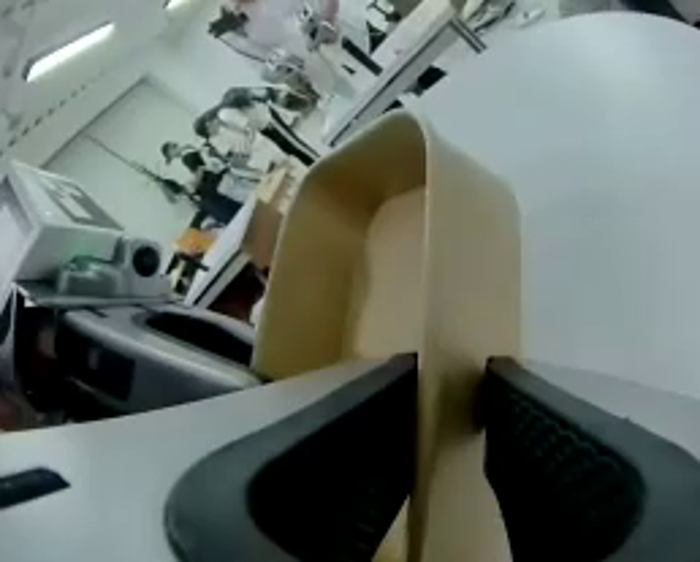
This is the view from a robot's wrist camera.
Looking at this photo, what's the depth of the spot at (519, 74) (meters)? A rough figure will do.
0.27 meters
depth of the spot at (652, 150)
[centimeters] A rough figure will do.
15 centimeters
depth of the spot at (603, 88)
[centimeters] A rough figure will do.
19 centimeters
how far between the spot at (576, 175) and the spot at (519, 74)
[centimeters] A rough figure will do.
13 centimeters
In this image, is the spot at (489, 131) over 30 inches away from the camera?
Nope
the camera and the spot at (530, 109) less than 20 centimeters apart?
Nope
